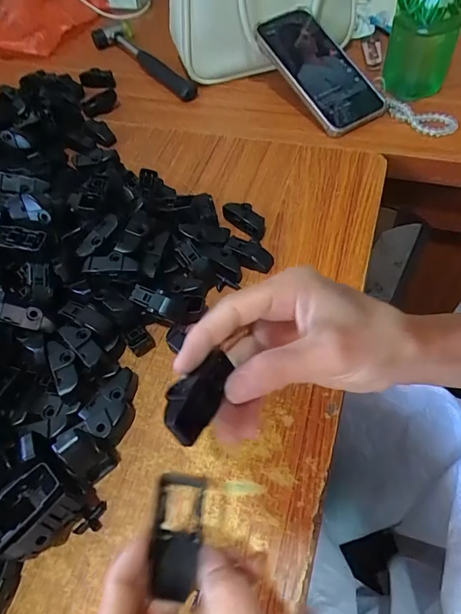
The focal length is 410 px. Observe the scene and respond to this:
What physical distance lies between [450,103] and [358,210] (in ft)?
0.67

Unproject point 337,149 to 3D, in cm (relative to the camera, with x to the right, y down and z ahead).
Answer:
(11.4, -16.8, 43.8)

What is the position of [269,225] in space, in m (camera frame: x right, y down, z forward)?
(0.037, -0.078, 0.389)

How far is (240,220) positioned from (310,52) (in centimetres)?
25.0

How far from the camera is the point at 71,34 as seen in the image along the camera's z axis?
0.63 m

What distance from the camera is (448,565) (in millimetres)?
286

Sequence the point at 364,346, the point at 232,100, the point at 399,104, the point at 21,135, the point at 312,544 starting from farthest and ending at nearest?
1. the point at 232,100
2. the point at 399,104
3. the point at 21,135
4. the point at 312,544
5. the point at 364,346

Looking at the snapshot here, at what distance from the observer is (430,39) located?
1.404ft

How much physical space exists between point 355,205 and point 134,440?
29.0 centimetres

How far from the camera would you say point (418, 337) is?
208 mm

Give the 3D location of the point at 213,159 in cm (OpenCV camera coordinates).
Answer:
(-1.8, -15.9, 44.2)

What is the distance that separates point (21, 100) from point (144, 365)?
37.5 cm

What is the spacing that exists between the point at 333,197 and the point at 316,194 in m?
0.02

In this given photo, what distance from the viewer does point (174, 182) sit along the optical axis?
1.440ft

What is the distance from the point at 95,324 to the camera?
0.31 m

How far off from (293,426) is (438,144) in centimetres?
34.4

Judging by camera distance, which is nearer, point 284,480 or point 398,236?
point 284,480

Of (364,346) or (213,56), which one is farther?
(213,56)

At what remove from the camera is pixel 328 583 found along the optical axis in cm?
33.0

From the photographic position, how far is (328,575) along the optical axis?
338mm

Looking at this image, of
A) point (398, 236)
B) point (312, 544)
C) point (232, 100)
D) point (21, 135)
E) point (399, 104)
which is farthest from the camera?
point (398, 236)

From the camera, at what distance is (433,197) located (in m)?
0.47

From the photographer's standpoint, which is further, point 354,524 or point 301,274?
point 354,524
